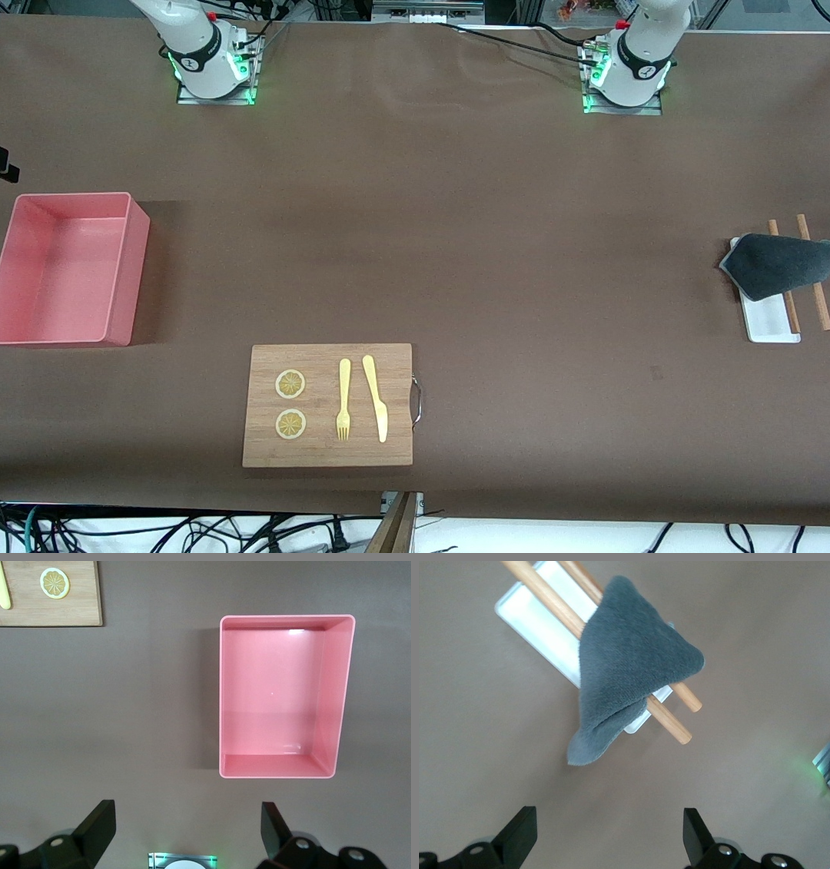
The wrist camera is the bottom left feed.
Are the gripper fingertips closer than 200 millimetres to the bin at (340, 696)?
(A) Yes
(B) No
(B)
